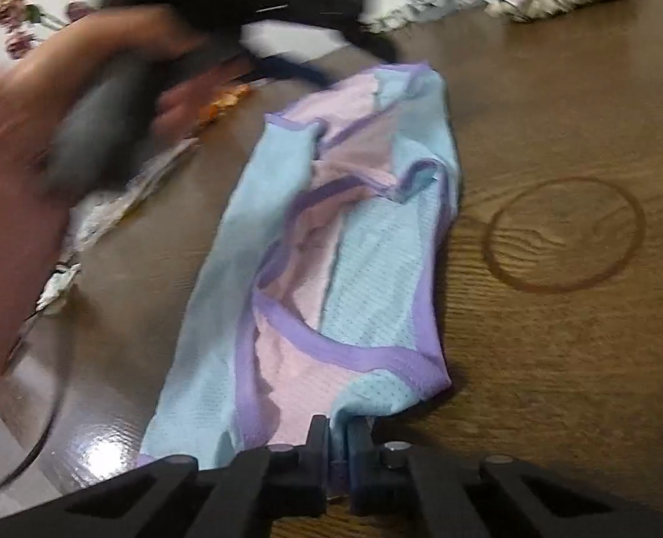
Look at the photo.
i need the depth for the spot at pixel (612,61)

10.6 inches.

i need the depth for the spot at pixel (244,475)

3.2 inches.

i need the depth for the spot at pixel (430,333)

7.1 inches.

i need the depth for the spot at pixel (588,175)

8.0 inches.

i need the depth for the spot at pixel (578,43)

12.5 inches.

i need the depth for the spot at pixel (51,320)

23.2 inches.

